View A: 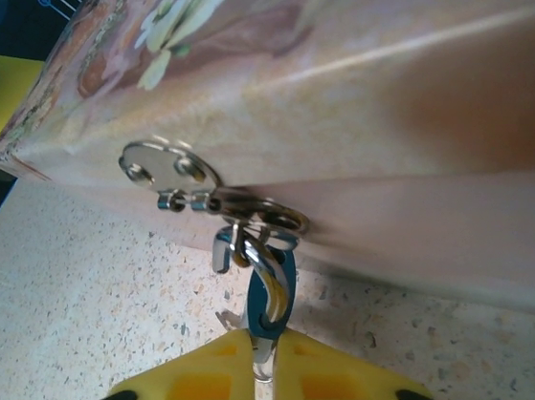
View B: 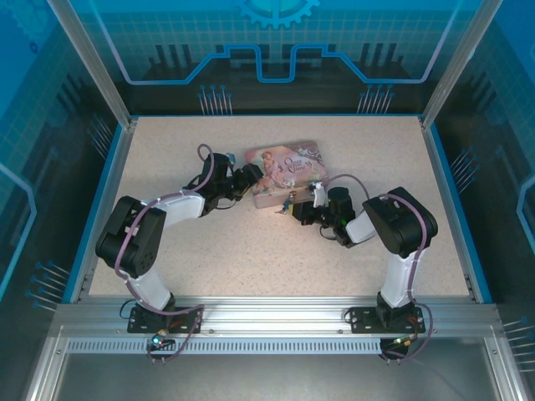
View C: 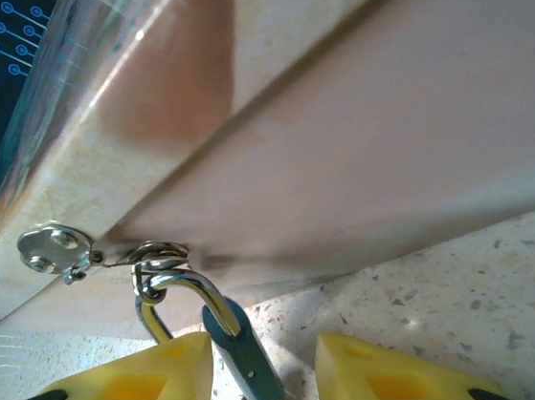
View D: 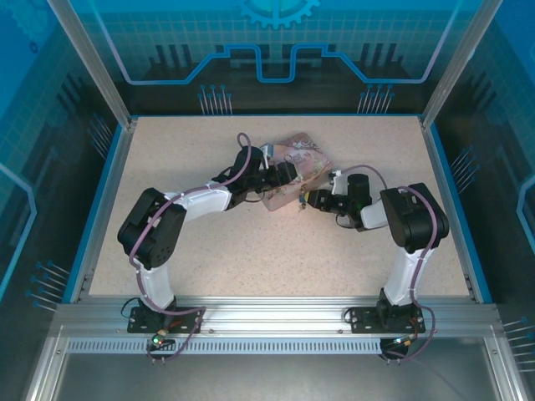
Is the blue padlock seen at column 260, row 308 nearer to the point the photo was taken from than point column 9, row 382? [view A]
Yes
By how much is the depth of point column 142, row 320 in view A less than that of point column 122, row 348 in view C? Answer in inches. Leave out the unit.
1
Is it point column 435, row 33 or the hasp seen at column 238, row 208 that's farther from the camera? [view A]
hasp seen at column 238, row 208
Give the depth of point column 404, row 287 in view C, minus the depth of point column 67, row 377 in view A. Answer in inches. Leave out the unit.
-4
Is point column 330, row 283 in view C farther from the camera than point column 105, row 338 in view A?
No
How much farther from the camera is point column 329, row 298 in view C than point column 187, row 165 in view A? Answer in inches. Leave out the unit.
2
